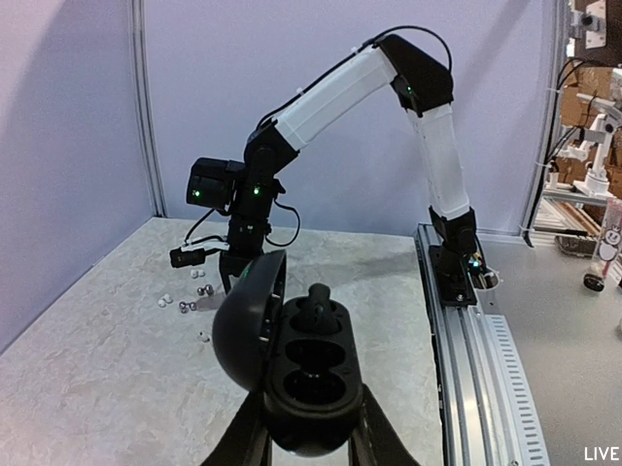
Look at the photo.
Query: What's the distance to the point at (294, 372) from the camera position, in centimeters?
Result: 7.1
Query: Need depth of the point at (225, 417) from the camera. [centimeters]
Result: 35.4
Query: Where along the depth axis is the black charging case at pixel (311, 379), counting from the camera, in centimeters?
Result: 7.2
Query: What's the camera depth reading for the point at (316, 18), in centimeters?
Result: 63.0
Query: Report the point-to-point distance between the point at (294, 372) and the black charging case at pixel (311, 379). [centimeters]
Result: 0.4
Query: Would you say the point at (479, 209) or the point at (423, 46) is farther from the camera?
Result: point at (479, 209)
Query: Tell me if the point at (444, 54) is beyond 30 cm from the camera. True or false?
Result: True.
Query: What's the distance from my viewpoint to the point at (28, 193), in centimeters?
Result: 46.9
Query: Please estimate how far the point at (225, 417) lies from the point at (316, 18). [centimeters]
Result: 75.8
